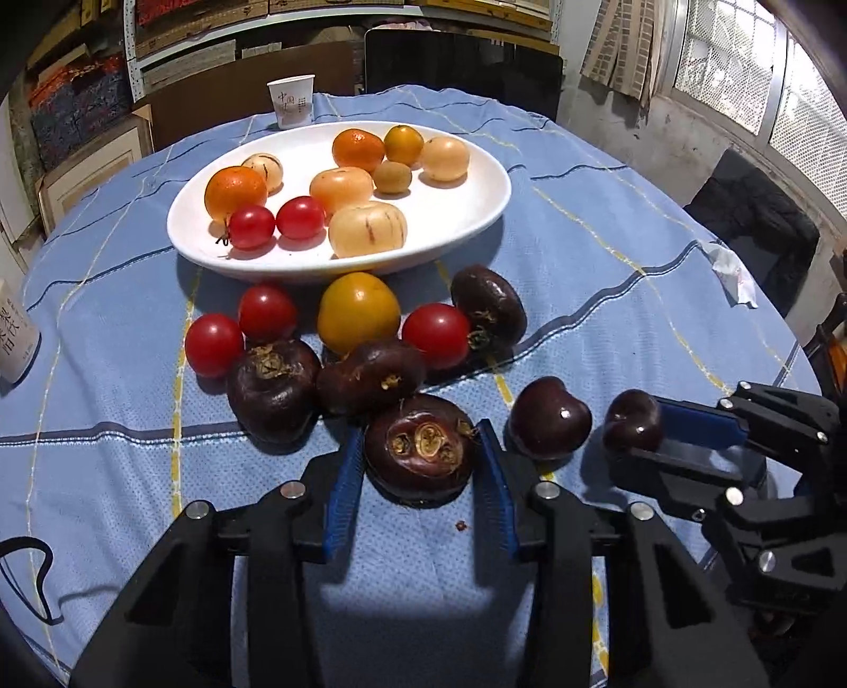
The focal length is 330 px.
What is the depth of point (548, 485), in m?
0.078
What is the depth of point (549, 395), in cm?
11.6
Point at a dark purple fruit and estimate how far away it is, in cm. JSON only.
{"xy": [421, 450], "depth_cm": 10.6}
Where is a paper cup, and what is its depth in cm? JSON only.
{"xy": [291, 103], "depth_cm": 35.0}
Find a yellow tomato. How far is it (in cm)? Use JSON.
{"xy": [359, 311], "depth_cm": 13.0}
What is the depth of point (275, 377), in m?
0.120
